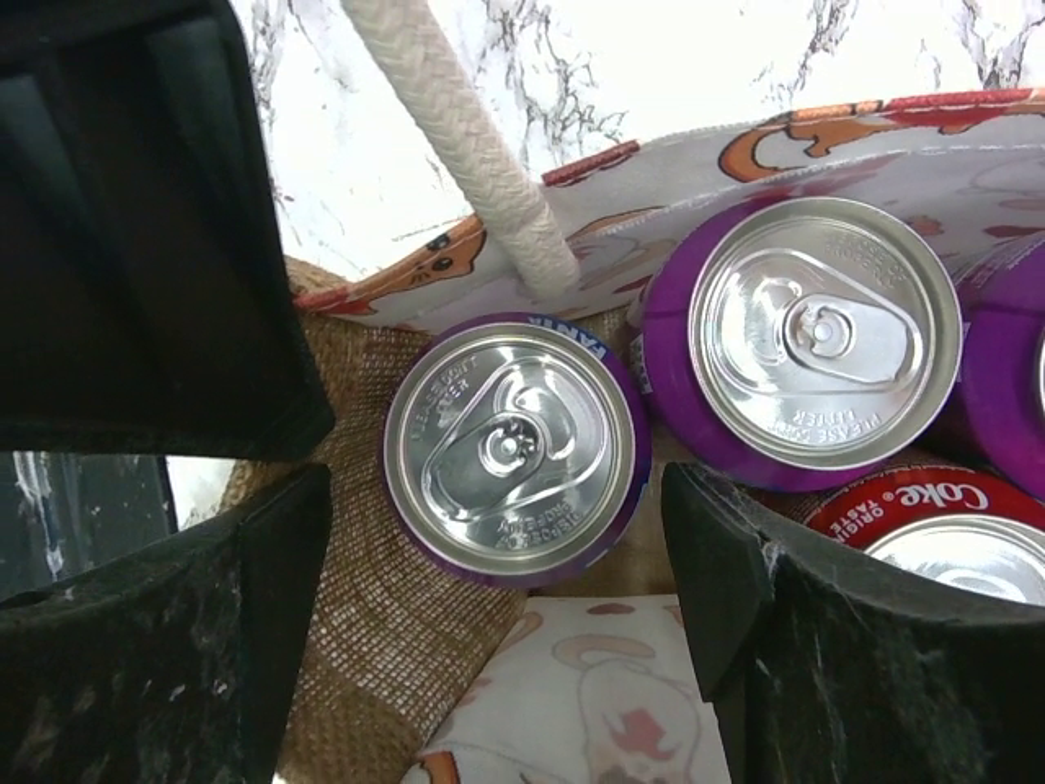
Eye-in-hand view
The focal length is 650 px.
the purple can at [520, 453] est. width:
6 cm
measured distance the purple can at [520, 453] to the red cola beverage can at [952, 523]:
9 cm
